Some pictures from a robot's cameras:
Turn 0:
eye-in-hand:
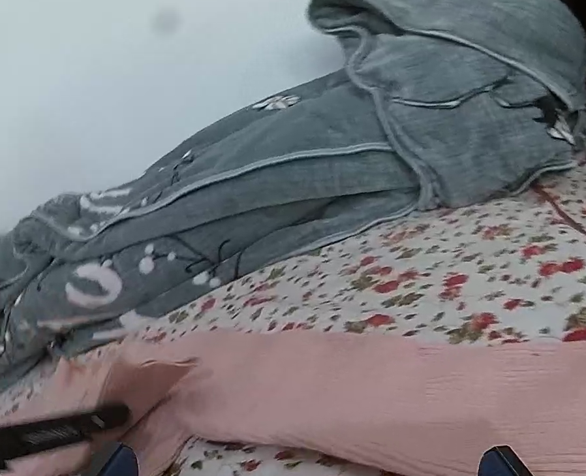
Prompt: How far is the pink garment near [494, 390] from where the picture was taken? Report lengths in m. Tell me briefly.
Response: That's 0.172 m.

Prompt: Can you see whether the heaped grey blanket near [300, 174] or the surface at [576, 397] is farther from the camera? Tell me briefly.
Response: The heaped grey blanket near [300, 174] lies farther out.

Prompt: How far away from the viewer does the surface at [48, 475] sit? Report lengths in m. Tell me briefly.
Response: Its depth is about 0.246 m.

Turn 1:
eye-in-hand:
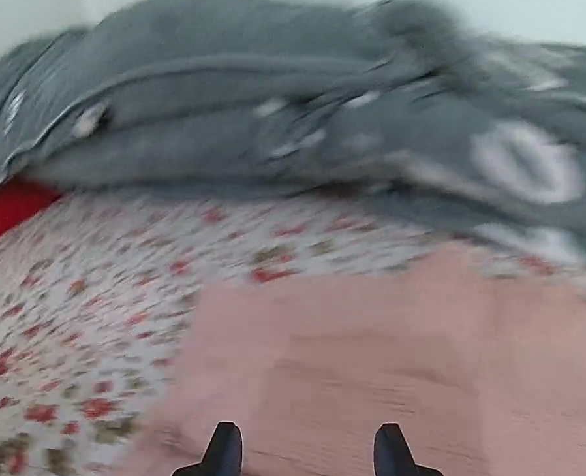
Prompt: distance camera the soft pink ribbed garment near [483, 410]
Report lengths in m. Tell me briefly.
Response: It's roughly 0.191 m from the lens.

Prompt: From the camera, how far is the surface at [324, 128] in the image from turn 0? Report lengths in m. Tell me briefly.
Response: The depth is 0.496 m.

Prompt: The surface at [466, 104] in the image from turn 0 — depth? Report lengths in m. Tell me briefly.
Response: Roughly 0.421 m.

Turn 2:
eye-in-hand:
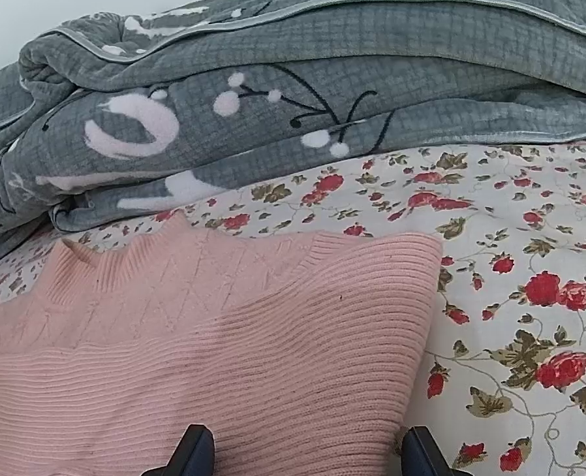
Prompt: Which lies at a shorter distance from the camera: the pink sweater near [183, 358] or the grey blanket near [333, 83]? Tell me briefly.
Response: The closer one is the pink sweater.

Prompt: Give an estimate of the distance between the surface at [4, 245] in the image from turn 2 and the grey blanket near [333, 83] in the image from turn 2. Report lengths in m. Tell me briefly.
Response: That's roughly 0.463 m.

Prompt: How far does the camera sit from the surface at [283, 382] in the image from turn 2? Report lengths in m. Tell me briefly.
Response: Maybe 0.133 m.

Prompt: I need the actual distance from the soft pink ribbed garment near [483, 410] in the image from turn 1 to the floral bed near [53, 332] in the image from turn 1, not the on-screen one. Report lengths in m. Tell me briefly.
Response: Approximately 0.356 m.

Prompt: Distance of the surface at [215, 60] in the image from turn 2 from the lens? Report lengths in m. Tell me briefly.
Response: It's roughly 0.317 m from the lens.

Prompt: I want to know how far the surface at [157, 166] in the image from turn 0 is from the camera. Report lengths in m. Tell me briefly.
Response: Looks like 0.761 m.

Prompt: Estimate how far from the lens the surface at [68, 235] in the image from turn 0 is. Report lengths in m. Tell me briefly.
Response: Roughly 0.577 m from the viewpoint.

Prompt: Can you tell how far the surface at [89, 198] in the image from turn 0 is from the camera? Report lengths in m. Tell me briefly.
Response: Roughly 0.730 m from the viewpoint.

